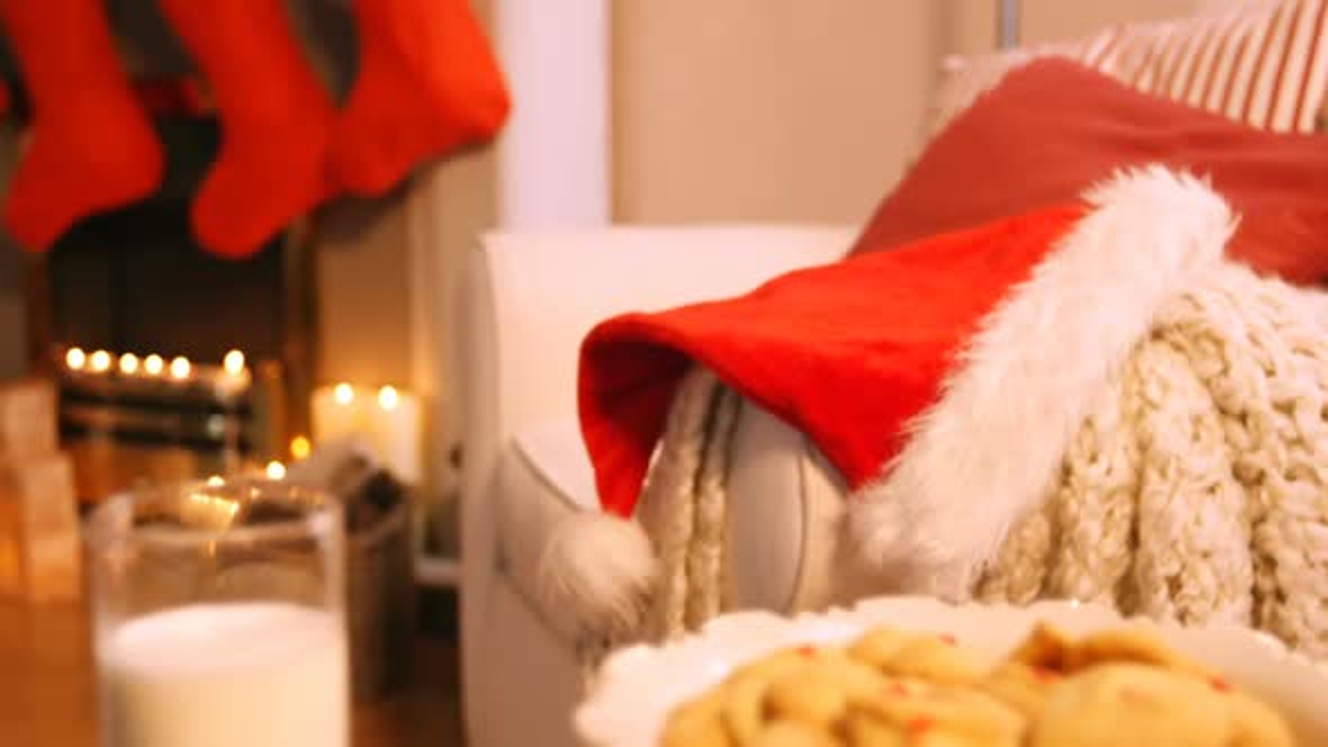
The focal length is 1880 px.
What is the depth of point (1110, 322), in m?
0.894
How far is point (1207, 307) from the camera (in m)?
0.911
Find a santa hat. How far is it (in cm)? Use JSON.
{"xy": [903, 383], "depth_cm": 89.6}
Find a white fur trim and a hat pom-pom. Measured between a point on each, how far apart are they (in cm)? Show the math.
White fur trim: pixel (1034, 383), depth ≈ 87.7 cm
Hat pom-pom: pixel (599, 570), depth ≈ 97.7 cm
Difference in the image plane ≈ 22.8 cm
Depth difference = 97.7 − 87.7 = 10.0 cm
Straight-line distance = √(difference in the image plane² + depth difference²) = √(22.8² + 10.0²) = 24.9 cm
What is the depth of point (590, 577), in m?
0.977
